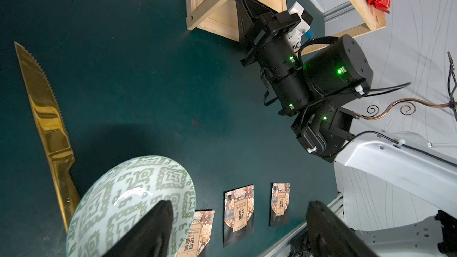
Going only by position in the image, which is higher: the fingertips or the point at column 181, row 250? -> The fingertips are higher in the image.
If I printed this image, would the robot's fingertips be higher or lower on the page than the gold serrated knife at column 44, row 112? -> In the image, the robot's fingertips appear lower than the gold serrated knife at column 44, row 112.
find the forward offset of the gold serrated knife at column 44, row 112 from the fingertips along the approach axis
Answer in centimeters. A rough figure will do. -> Still 9 centimeters.
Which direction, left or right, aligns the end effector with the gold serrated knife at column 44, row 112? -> Left, that's it.
